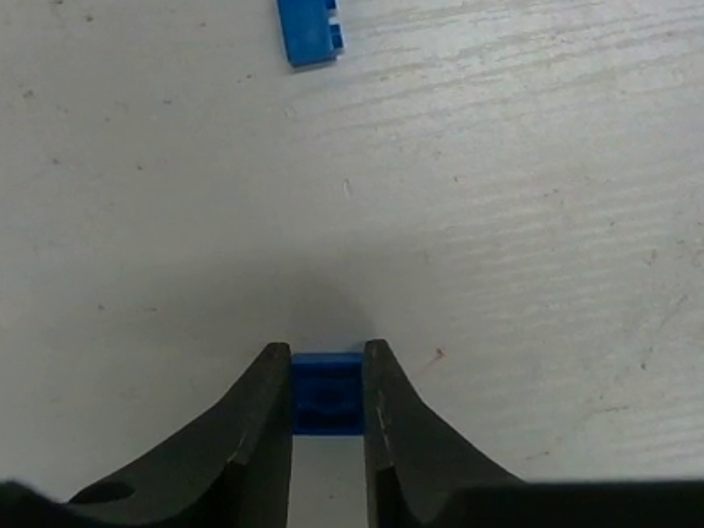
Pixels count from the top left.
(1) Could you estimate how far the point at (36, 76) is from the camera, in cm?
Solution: 15.1
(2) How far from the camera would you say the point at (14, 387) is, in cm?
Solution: 15.9
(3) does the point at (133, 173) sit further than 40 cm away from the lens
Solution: nope
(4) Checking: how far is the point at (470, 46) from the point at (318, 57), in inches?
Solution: 1.2
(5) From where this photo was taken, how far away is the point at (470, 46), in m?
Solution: 0.145
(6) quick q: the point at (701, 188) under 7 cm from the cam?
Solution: nope
